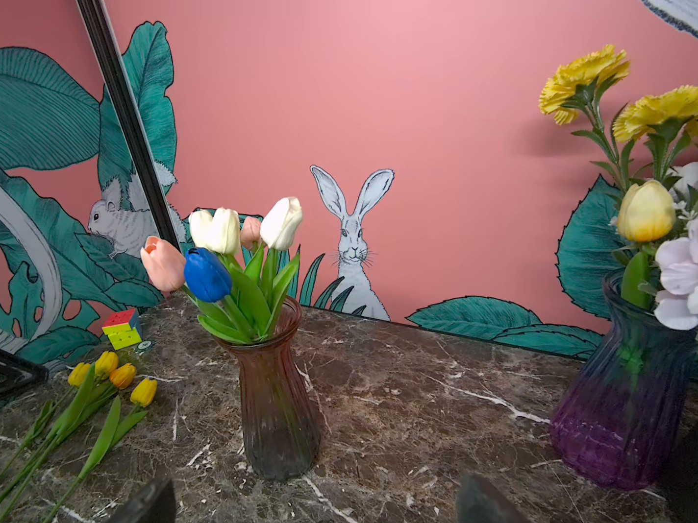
1. How far must the arm move sideways so the gripper is aligned with the purple vase located at (620, 427)?
Options: right: 32.2 centimetres | left: 32.2 centimetres
right: 32.2 centimetres
2. Tool tip moves 34 centimetres along its heading. Still short of the purple vase located at (620, 427) afterwards?
Options: Yes | No
No
